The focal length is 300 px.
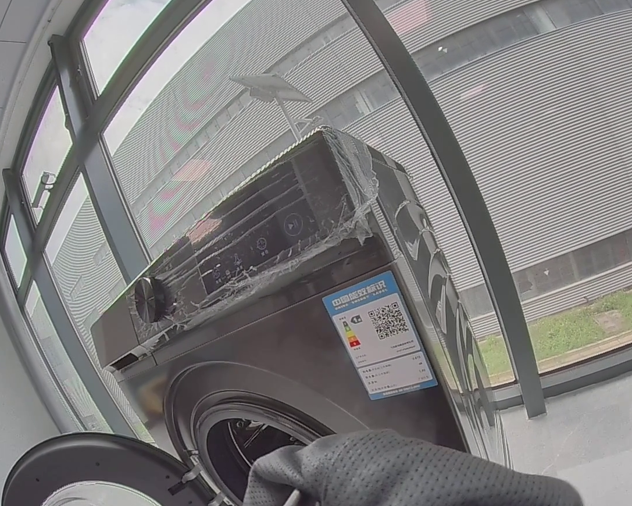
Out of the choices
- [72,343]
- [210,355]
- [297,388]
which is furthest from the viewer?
[72,343]

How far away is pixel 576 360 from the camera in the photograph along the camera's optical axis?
0.799 m

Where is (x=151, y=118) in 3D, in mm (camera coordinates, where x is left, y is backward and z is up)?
(802, -1364, 686)

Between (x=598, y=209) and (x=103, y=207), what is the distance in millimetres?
2127

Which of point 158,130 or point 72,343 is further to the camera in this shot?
point 72,343

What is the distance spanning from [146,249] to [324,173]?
1.594 meters

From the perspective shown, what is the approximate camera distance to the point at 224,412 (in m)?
0.367

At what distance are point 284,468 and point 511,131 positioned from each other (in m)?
1.054

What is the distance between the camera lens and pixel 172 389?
41.1cm

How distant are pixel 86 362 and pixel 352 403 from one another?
2.948 m

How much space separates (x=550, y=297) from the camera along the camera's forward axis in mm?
828

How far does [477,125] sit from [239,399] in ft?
3.203

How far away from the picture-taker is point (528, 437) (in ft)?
2.226

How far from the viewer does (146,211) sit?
4.902ft

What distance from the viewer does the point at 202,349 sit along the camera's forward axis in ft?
1.138

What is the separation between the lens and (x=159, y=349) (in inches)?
15.23

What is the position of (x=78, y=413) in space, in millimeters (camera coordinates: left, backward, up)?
(2799, -2619, -1705)

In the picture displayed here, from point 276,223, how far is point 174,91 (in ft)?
4.582

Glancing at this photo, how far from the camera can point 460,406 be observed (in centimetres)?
23.8

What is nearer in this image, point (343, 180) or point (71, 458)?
point (343, 180)

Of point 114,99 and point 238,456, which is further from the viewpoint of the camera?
point 114,99

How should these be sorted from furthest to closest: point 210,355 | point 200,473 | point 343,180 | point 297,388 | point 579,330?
point 579,330 → point 200,473 → point 210,355 → point 297,388 → point 343,180

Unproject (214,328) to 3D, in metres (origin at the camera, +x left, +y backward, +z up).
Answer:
(0.115, -0.325, -0.082)
